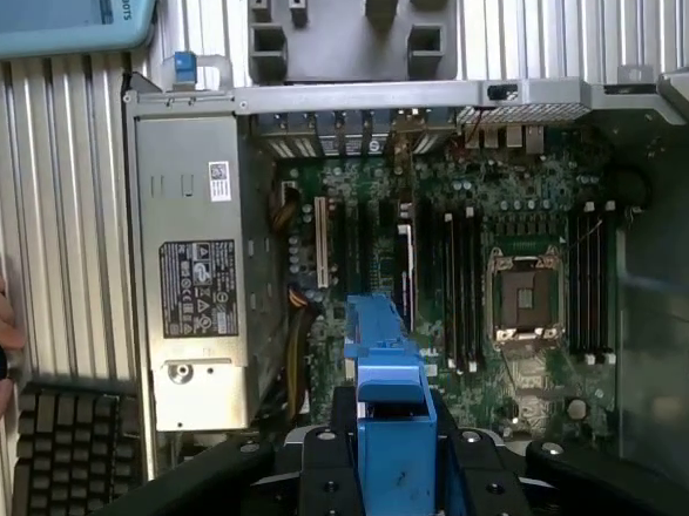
Depth estimate for the spot at pixel [318, 489], please. In metres, please.
Answer: Roughly 0.084 m.
Of the spot at pixel [251, 400] and the spot at pixel [4, 325], which is a longer way from the camera?
Answer: The spot at pixel [4, 325].
How far is the spot at pixel [29, 304] to the spot at pixel [569, 394] in metres?
Answer: Roughly 0.565 m.
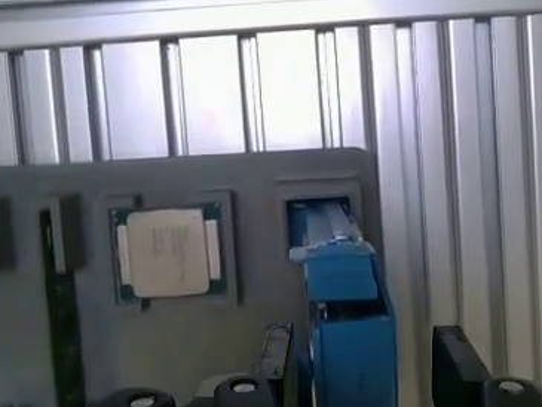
Depth estimate for the spot at pixel [533, 274], please. In metres, please.
Answer: Roughly 0.293 m.
How far is the spot at pixel [58, 61] to the spot at pixel [241, 106] in metres?
Answer: Roughly 0.095 m.
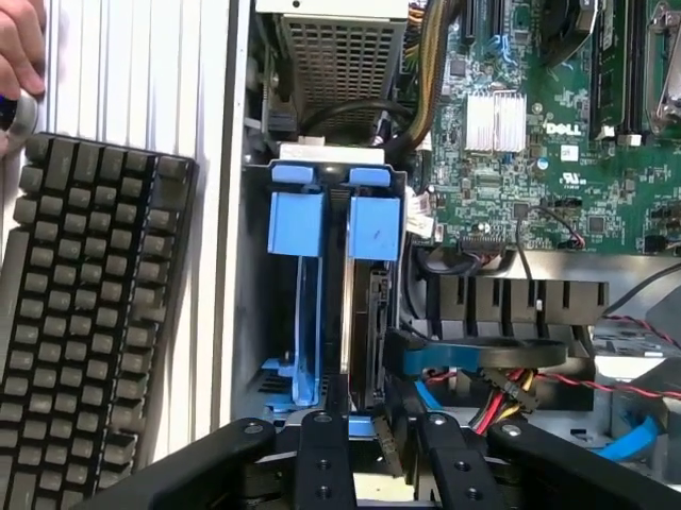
Depth estimate for the spot at pixel [559, 359], please. In metres, please.
Answer: Roughly 0.178 m.
How far is the spot at pixel [611, 58] to the spot at pixel [123, 276] in metres?
Answer: Roughly 0.389 m.
